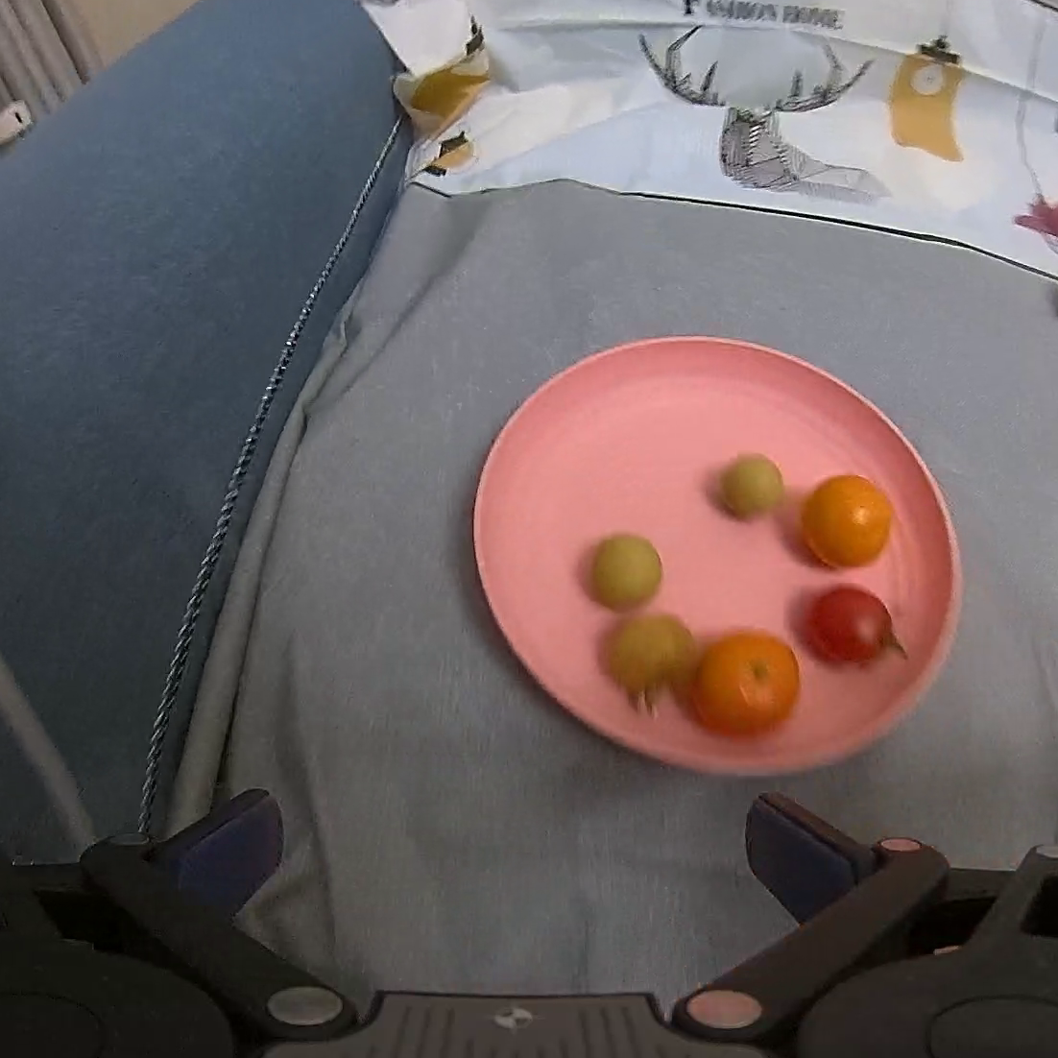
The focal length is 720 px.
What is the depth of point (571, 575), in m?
0.28
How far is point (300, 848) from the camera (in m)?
0.24
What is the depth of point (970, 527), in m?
0.29
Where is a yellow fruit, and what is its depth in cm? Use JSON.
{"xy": [844, 522], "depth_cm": 26.2}
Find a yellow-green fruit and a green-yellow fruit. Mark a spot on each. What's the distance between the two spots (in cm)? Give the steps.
Yellow-green fruit: pixel (625, 566), depth ≈ 26.8 cm
Green-yellow fruit: pixel (652, 653), depth ≈ 25.1 cm
Offset in the image plane ≈ 3.3 cm
Depth offset = 26.8 - 25.1 = 1.7 cm
Total distance = √(offset in the image plane² + depth offset²) = √(3.3² + 1.7²) = 3.7 cm
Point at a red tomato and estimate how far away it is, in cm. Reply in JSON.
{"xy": [850, 627], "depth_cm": 25.1}
